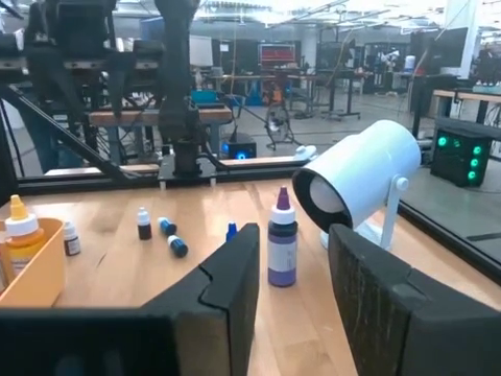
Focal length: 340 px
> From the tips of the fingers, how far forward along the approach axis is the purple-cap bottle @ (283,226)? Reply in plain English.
Looks like 24.3 cm.
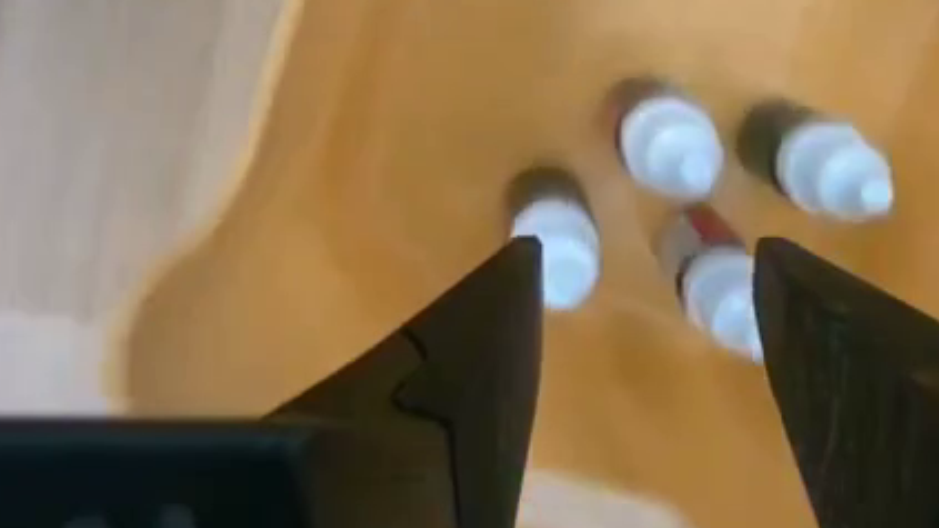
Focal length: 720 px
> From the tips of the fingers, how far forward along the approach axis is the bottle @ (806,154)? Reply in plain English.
Looks like 4.2 cm.
